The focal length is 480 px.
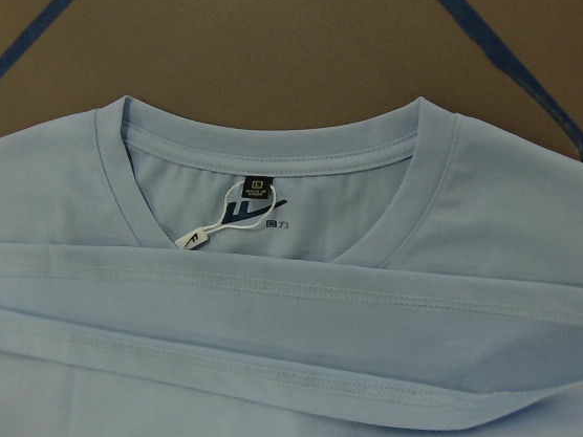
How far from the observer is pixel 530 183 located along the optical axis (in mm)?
237

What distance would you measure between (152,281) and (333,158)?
0.407 feet

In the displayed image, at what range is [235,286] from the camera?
26.6 centimetres

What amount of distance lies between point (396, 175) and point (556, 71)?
0.088m

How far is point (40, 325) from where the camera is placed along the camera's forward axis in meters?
0.290

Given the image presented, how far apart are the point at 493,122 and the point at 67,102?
0.773 feet

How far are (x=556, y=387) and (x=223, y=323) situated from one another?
171mm

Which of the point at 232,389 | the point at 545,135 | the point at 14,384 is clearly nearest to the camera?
the point at 545,135

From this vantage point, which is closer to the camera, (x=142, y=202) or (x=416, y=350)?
(x=416, y=350)

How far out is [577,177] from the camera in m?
0.233

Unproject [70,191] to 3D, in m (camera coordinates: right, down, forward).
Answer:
(-0.130, -0.016, 0.285)

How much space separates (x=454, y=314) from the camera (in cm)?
24.6

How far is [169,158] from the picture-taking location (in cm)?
27.3

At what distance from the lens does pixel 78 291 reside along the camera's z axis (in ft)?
0.936

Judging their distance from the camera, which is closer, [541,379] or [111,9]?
[541,379]

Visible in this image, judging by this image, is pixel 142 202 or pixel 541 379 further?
pixel 142 202

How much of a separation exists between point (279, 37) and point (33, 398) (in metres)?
0.258

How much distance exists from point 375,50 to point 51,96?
0.189 meters

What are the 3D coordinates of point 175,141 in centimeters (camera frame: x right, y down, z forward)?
(-6.5, -4.3, 27.2)

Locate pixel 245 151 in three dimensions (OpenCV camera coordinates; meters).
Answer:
(-0.025, -0.037, 0.265)

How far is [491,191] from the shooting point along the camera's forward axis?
0.241 metres

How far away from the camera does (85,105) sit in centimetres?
28.2

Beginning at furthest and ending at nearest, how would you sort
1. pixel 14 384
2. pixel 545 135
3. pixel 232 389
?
pixel 14 384
pixel 232 389
pixel 545 135
